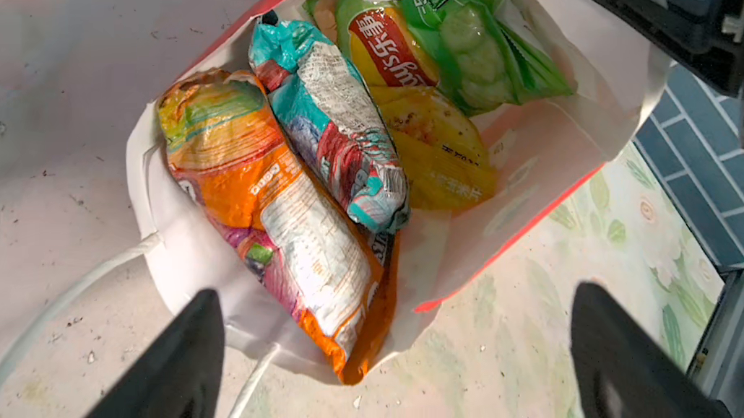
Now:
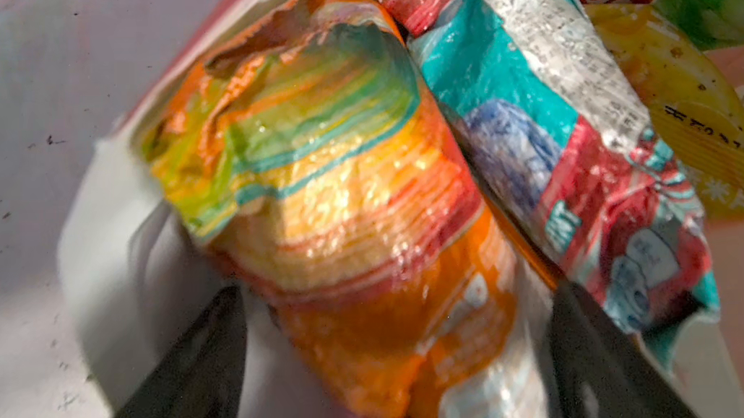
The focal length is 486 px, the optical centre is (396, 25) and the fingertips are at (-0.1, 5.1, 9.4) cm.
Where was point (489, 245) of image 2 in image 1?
[283, 157]
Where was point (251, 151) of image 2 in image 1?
[192, 115]
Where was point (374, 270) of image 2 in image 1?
[235, 160]
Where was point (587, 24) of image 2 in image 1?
[362, 89]
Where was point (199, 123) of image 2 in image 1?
[174, 104]
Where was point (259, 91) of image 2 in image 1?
[196, 95]
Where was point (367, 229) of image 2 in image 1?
[233, 145]
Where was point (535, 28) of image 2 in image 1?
[323, 87]
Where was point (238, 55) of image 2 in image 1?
[190, 84]
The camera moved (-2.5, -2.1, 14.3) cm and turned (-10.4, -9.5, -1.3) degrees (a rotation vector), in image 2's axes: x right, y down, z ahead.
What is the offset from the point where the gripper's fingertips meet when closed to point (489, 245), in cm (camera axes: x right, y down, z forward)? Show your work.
Same point in image 1: (283, 157)
Lens distortion: small
Without the rotation = (283, 157) rotated by (10.4, 9.5, 1.3) degrees = (366, 62)
Disparity in y = 62 − 245 = -183 px
Pixels from centre = 62 − 25 = 37 px
Depth = (focal length × move down − pixels from centre × move ahead) ÷ disparity = (486 × (-2.1) − 37 × 14.3) ÷ (-183) = (-1020.6 − 529.1) ÷ (-183) = -1549.7 ÷ (-183) = 8.5 cm
Right of the camera ≈ 1.6 cm
Down from the camera ≈ 3.6 cm
Offset = (right, down, depth) − fingertips = (1.6, 3.6, 8.5) − (-0.1, 5.1, 9.4) = (1.7, -1.5, -0.9) cm
Would the fingertips close on that exact spot? maybe
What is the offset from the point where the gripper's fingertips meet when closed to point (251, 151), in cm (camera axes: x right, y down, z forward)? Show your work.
Same point in image 1: (192, 115)
Lens distortion: small, but non-square pixels can throw off triangulation
Estimated depth ≈ 7.6 cm
Right of the camera ≈ -2.3 cm
Down from the camera ≈ 1.8 cm
Offset = (right, down, depth) − fingertips = (-2.3, 1.8, 7.6) − (-0.1, 5.1, 9.4) = (-2.2, -3.3, -1.8) cm
Would the fingertips close on that exact spot? no
